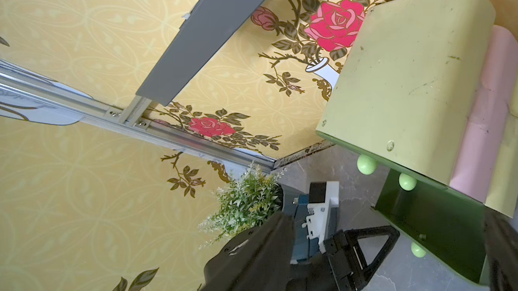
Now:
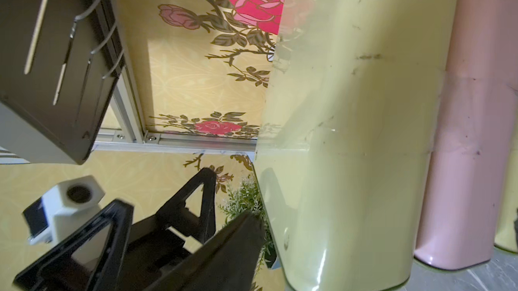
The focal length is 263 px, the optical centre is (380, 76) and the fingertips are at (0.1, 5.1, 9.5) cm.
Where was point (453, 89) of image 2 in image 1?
[480, 91]
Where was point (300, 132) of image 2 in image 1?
[401, 92]
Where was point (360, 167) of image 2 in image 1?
[444, 108]
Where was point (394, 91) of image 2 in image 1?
[462, 77]
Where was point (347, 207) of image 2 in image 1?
[435, 127]
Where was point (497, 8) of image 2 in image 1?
[504, 57]
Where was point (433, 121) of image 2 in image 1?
[471, 102]
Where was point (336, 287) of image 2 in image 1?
[424, 166]
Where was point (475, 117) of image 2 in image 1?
[489, 110]
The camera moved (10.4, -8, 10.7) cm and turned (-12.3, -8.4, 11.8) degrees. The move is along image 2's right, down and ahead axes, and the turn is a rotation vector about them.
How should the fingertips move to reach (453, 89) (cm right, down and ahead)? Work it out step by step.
In image 1: (480, 91)
Lens distortion: small
Without the rotation = (480, 91) rotated by (12.3, 8.4, -11.8) degrees = (525, 6)
Shift in y = 6 - 89 = -83 px
Pixels from centre = 6 - 76 = -70 px
Depth = (focal length * move down - pixels from centre * move ahead) / shift = (263 * (-8) - (-70) * 10.7) / (-83) = (-2104 - (-749)) / (-83) = -1355 / (-83) = 16.3 cm
Right of the camera = (x - centre x) * depth / focal length = (453 - 380) * 16.3 / 263 = 4.5 cm
Down from the camera = (y - centre y) * depth / focal length = (89 - 76) * 16.3 / 263 = 0.8 cm
Offset = (right, down, depth) - fingertips = (4.5, 0.8, 16.3) - (0.1, 5.1, 9.5) = (4.4, -4.3, 6.8) cm
Between the fingers? no
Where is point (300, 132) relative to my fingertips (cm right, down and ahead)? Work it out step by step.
In image 1: (401, 92)
Lens distortion: small
Without the rotation = (401, 92) rotated by (12.3, 8.4, -11.8) degrees = (438, 26)
Shift in x = 438 - 300 = 138 px
Pixels from centre = 438 - 380 = 58 px
Depth = (focal length * move right - pixels from centre * move ahead) / shift = (263 * 10.4 - 58 * 10.7) / 138 = (2735.2 - 620.6) / 138 = 2114.6 / 138 = 15.3 cm
Right of the camera ~ -4.7 cm
Down from the camera ~ 3.1 cm
Offset = (right, down, depth) - fingertips = (-4.7, 3.1, 15.3) - (0.1, 5.1, 9.5) = (-4.8, -2.0, 5.8) cm
Between the fingers? no
